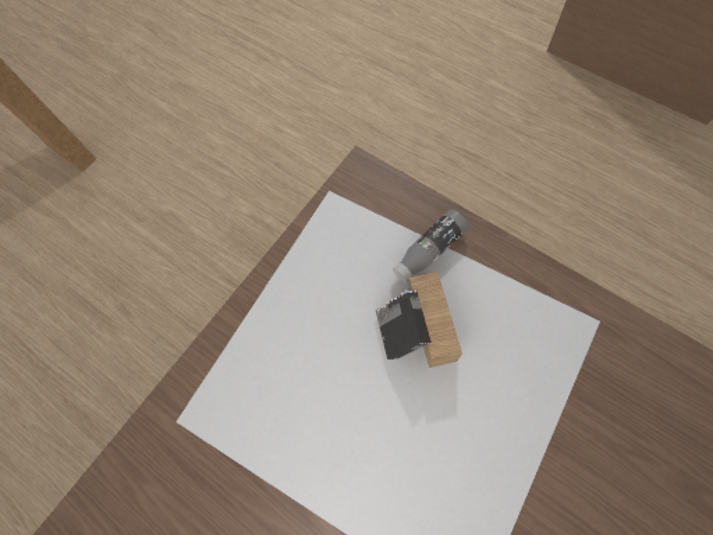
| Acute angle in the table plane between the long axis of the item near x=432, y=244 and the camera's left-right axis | 44 deg |
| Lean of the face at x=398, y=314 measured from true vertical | 36 deg |
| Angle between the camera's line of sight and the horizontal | 68 deg |
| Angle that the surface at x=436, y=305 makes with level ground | 0 deg |
